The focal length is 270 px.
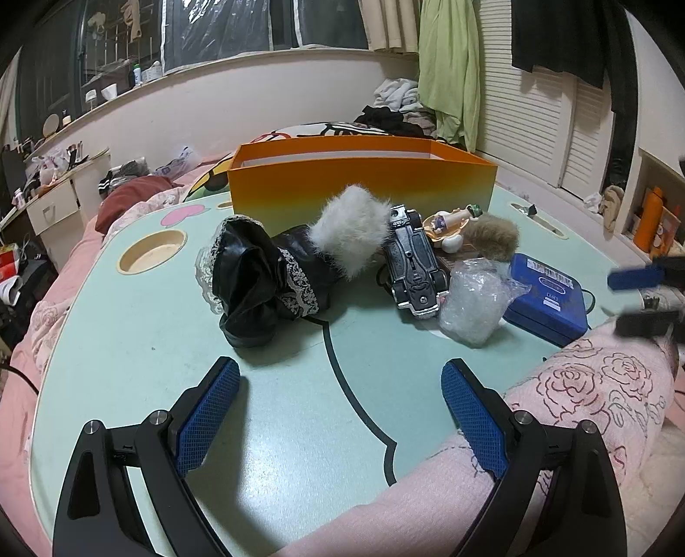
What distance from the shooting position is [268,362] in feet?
0.415

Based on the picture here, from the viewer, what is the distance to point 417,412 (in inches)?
4.19

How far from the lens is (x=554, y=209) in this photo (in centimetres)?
76.6

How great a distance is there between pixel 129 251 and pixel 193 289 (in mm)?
125

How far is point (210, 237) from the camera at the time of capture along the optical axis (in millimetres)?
220

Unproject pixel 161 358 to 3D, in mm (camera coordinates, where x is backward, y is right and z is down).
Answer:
(-121, -101, 44)

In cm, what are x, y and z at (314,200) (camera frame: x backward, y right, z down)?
(-19.0, -2.0, -5.7)

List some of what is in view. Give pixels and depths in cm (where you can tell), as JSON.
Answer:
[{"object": "blue case", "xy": [547, 296], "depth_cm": 13.2}, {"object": "small figurine", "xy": [449, 225], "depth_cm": 16.3}, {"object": "white fur cuff", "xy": [352, 230], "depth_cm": 13.7}, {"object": "crumpled clear plastic bag", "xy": [475, 301]}, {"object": "orange box", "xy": [362, 179], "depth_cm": 19.0}, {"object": "silver toy car", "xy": [412, 262], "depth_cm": 14.6}]

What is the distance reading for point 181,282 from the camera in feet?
0.567

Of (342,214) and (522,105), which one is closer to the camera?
(342,214)

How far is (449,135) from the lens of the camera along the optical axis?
1.049 meters

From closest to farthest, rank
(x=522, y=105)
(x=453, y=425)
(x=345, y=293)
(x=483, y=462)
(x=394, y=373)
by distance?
1. (x=483, y=462)
2. (x=453, y=425)
3. (x=394, y=373)
4. (x=345, y=293)
5. (x=522, y=105)

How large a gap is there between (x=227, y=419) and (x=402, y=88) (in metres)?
1.540

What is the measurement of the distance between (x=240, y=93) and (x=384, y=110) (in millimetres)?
730

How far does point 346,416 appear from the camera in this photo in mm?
105

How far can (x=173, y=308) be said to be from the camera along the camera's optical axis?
151mm

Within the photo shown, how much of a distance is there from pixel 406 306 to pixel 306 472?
9.8 centimetres

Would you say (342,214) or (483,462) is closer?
(483,462)
